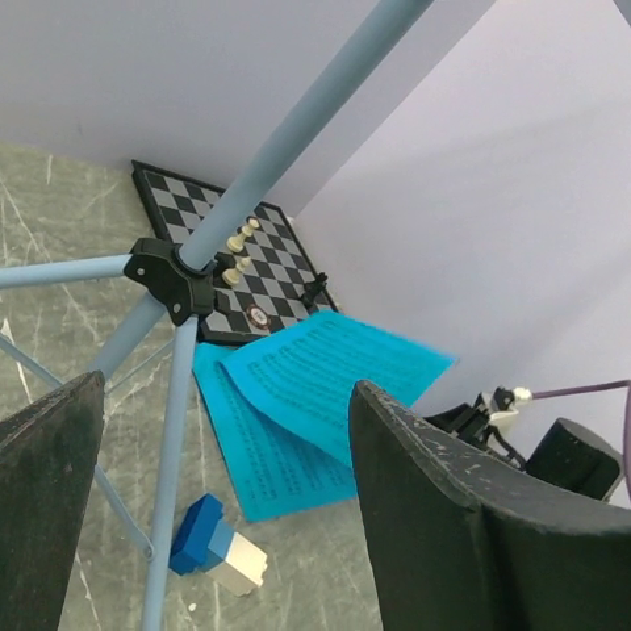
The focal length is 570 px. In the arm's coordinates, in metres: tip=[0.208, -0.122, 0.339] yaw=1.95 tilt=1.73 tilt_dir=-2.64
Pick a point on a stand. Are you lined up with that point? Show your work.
Stand: pixel (178, 285)
Where the gripper would land if lowered straight down: left of the picture
Offset right in the picture ≈ 0.026 m
Offset up in the picture ≈ 0.174 m
Picture right, in the arm's axes = (cos(yaw), sin(yaw)) = (cos(1.95), sin(1.95)) = (-0.370, 0.929)
Picture up, in the arm's axes = (-sin(yaw), cos(yaw)) = (-0.929, -0.370)
Move = offset right · picture right + offset up · picture up = 0.026 · (-0.370, 0.929) + 0.174 · (-0.929, -0.370) = (-0.171, -0.040) m
New position = tip + move = (0.208, -0.122) + (-0.171, -0.040) = (0.037, -0.162) m
Distance to move = √((-0.171)² + (-0.040)²) = 0.176 m
Lined up (within 0.02 m)? 0.176 ≥ 0.02, so no
